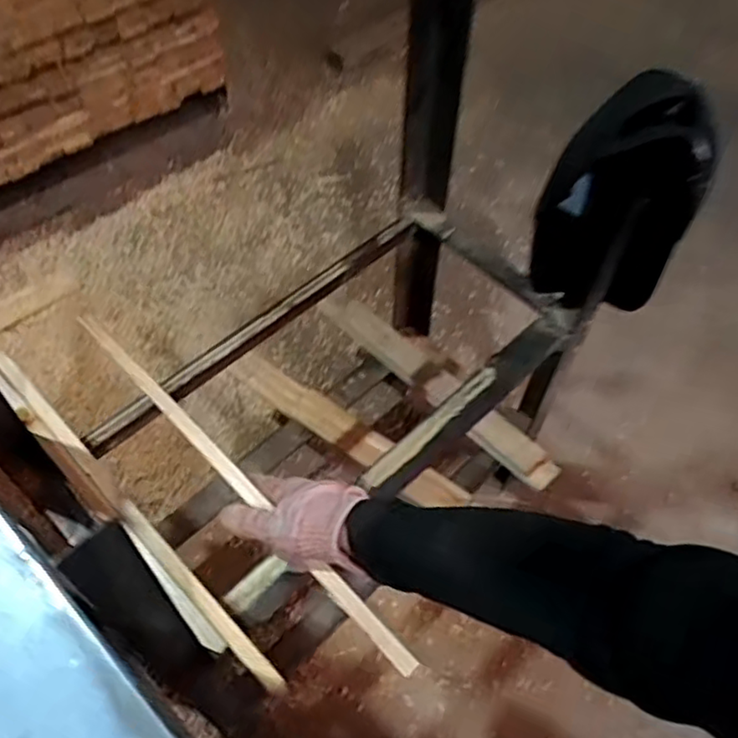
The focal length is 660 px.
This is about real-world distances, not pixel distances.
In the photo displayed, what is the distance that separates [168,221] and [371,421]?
728mm

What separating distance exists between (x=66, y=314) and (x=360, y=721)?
3.260ft

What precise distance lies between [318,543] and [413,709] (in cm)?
62.8

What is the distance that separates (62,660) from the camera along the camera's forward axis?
14.79 inches

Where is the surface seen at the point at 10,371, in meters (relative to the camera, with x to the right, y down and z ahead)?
(-0.377, 0.002, 0.690)

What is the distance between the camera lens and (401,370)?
113.7cm

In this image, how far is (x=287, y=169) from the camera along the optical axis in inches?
70.50

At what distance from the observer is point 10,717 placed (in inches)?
14.28

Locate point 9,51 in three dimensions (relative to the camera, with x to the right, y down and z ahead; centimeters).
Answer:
(-68.9, -60.9, 126.0)

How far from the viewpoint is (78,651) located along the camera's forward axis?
14.93 inches

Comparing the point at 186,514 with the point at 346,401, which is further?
the point at 346,401

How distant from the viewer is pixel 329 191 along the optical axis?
1.691m

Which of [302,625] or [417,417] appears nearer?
[302,625]

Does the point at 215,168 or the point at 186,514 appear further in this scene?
the point at 215,168

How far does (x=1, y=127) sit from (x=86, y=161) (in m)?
0.260

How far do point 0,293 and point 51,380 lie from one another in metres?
0.295

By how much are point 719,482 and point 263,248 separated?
1.105 m

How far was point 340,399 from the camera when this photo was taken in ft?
3.690

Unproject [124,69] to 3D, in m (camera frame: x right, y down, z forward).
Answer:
(-0.545, -0.669, 1.465)

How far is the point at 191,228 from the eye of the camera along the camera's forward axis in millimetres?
1590

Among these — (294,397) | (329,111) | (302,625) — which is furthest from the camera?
(329,111)

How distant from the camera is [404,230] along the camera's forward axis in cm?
95.6

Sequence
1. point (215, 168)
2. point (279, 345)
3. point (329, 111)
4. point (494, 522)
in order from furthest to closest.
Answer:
point (329, 111) > point (215, 168) > point (279, 345) > point (494, 522)
